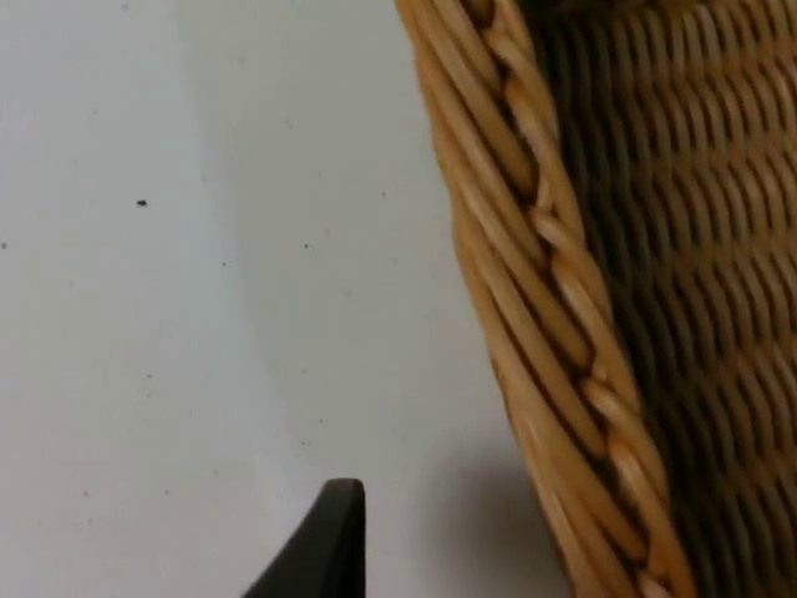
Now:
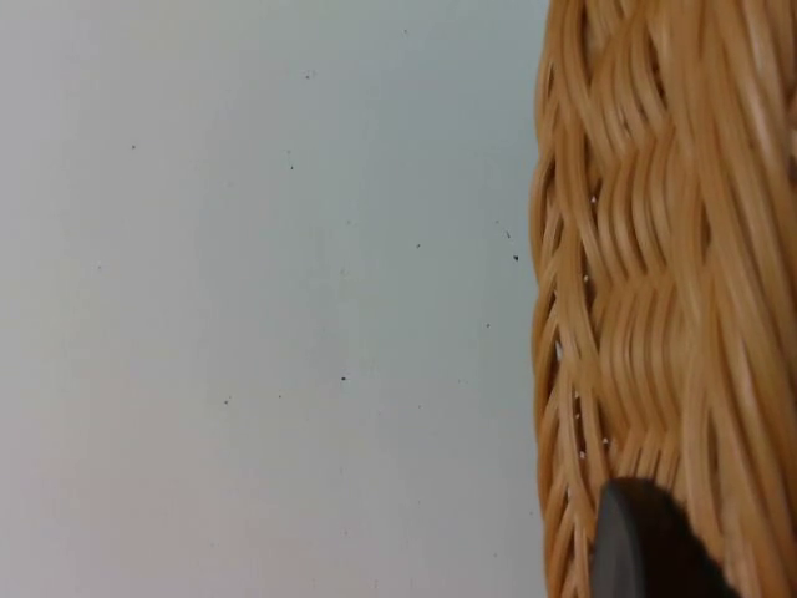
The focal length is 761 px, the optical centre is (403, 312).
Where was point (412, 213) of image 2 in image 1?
out of view
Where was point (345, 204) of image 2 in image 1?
out of view
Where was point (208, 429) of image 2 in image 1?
out of view
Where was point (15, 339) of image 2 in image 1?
out of view
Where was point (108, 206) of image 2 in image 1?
out of view
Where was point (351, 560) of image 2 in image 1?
[187, 547]
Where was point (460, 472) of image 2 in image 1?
[398, 364]
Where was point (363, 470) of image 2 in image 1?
[199, 378]
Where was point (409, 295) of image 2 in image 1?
[268, 55]
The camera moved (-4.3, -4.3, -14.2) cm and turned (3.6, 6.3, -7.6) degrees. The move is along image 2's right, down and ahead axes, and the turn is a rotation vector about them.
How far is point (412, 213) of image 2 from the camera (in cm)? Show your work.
In image 1: out of view, so can't triangulate
Depth ≈ 31.9 cm
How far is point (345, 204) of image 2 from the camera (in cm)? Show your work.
In image 1: out of view, so can't triangulate
Depth ≈ 30.7 cm
